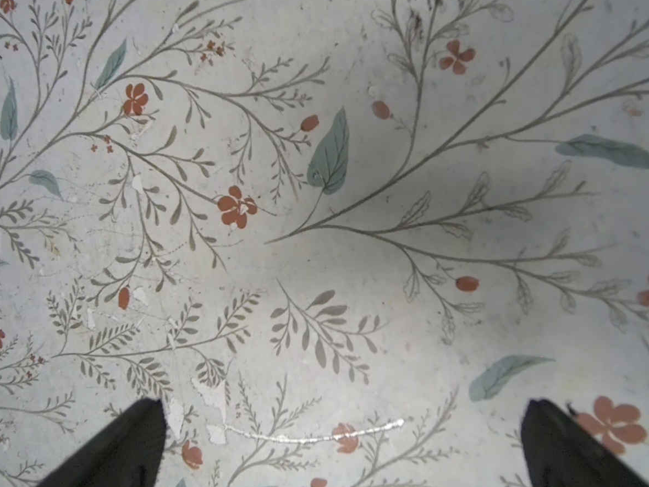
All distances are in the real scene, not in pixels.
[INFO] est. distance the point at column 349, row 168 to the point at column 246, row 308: 7.7 centimetres
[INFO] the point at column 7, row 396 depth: 23.8 centimetres
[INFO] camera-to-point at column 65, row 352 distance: 21.8 centimetres
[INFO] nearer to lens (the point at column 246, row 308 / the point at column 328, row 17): the point at column 328, row 17
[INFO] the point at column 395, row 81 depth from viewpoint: 14.0 centimetres
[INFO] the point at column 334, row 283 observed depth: 15.8 centimetres
